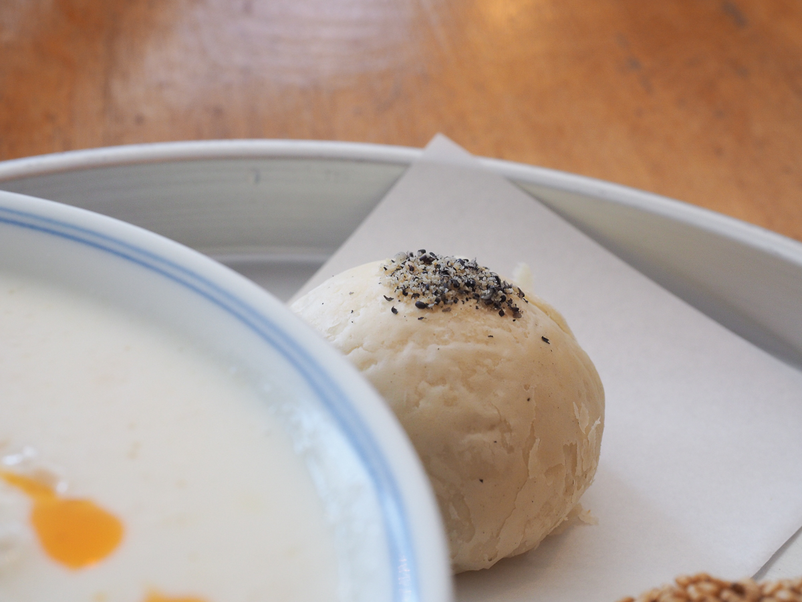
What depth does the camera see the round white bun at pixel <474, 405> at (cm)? 19.8 cm
